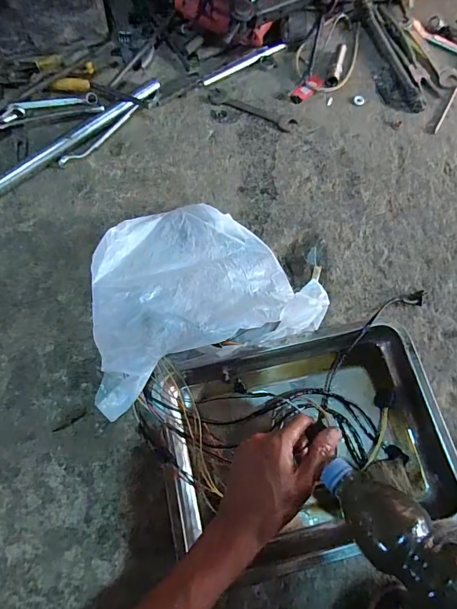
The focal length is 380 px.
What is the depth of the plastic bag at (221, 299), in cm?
51.6
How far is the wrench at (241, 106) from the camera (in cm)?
65.8
